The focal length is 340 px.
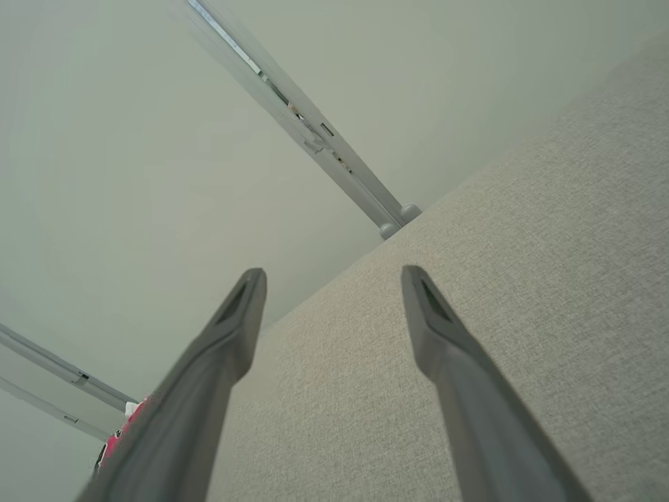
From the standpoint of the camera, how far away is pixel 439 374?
83 millimetres

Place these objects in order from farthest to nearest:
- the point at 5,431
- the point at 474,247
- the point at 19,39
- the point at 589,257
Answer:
the point at 5,431, the point at 19,39, the point at 474,247, the point at 589,257

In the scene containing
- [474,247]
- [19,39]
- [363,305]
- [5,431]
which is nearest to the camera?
[474,247]

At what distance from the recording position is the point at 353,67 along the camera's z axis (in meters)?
0.61

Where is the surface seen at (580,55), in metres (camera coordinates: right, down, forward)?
(0.425, -0.338, 0.589)

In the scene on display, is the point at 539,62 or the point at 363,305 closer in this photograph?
the point at 363,305

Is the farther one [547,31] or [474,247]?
[547,31]

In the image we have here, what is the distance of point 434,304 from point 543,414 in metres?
0.14

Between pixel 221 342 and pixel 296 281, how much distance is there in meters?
0.72

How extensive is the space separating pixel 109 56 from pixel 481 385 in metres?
0.73

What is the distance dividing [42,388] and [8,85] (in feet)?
2.44

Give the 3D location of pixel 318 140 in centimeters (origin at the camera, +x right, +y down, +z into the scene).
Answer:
(-3.0, -21.1, 65.5)

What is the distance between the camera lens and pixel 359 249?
0.76 m

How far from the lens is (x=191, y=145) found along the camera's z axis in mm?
641

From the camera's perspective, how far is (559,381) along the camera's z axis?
0.625 feet

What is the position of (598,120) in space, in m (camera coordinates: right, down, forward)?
(0.245, -0.121, 0.318)

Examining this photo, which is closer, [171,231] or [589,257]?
[589,257]

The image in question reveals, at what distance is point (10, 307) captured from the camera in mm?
802

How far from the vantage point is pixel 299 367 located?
0.38m

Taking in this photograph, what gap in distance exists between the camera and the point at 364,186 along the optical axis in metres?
0.70

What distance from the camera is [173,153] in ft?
2.12

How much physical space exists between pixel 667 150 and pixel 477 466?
298 millimetres

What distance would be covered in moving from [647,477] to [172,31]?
2.389 feet
